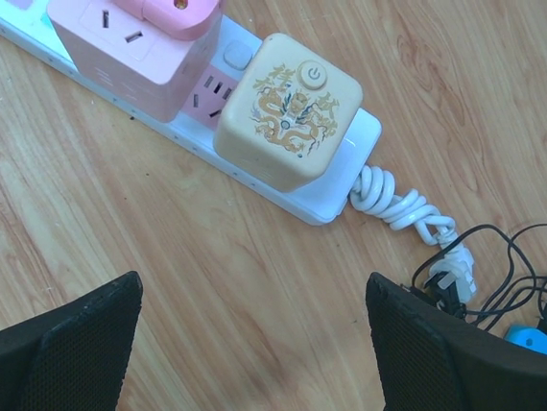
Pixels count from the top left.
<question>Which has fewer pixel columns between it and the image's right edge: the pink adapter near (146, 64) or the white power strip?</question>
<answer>the white power strip</answer>
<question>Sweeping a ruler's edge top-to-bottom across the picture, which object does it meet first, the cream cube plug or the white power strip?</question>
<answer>the cream cube plug</answer>
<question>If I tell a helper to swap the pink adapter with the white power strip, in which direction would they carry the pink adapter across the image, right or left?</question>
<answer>right</answer>
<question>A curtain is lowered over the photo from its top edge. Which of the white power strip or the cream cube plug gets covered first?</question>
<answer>the cream cube plug</answer>
